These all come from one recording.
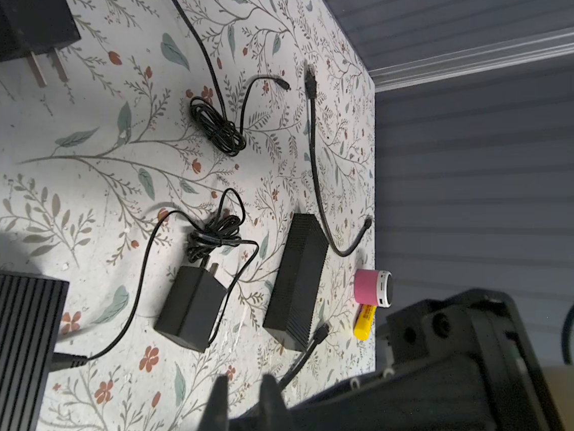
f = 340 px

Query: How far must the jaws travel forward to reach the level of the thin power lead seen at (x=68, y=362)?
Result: ~6.0 centimetres
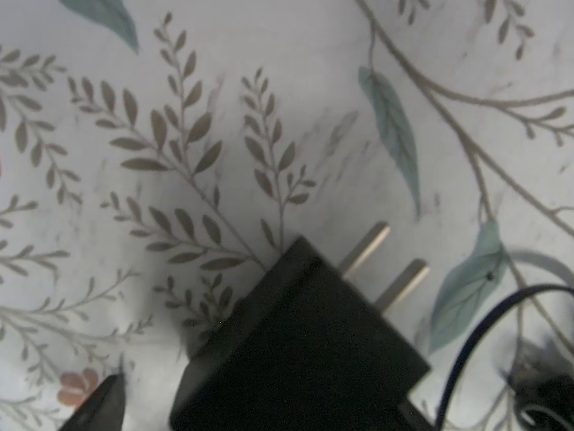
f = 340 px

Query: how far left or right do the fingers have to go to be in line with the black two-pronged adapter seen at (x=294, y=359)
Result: 1.1 centimetres right
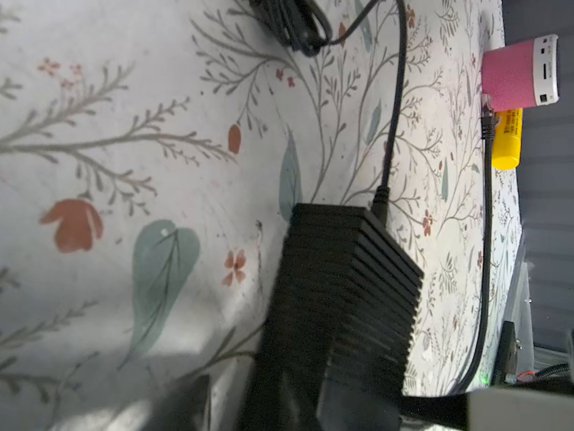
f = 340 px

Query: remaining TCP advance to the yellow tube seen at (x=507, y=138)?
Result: ~29.6 centimetres
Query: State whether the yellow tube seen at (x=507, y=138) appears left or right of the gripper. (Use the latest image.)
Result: right
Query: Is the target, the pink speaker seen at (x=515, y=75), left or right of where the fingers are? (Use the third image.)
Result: right
